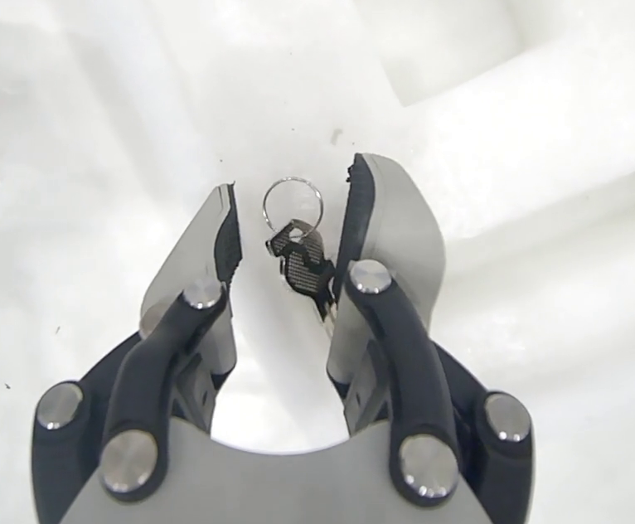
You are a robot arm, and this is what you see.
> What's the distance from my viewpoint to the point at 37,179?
0.161 m
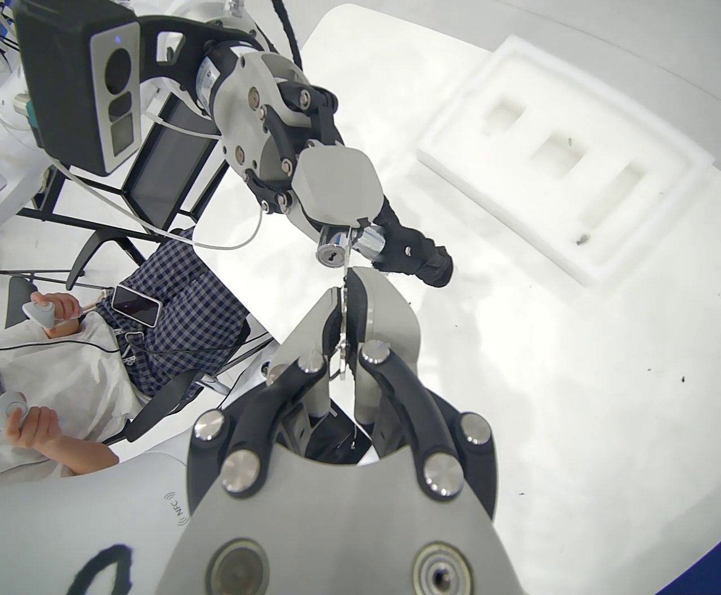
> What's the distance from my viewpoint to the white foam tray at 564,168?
0.327 m
